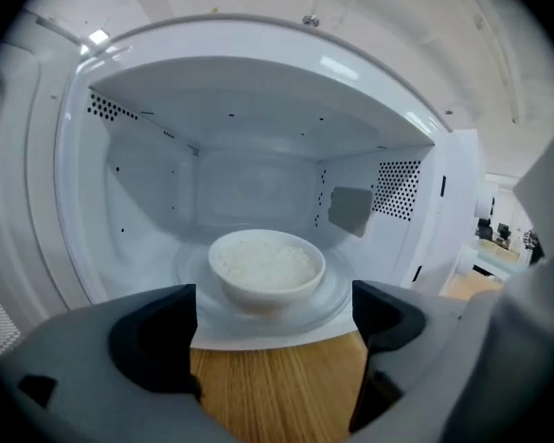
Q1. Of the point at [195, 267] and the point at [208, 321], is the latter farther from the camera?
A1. no

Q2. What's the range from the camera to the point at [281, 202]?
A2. 13.1 in

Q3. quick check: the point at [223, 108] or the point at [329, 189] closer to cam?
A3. the point at [223, 108]

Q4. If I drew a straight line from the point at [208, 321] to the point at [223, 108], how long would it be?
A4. 7.2 in

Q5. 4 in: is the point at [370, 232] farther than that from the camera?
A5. yes

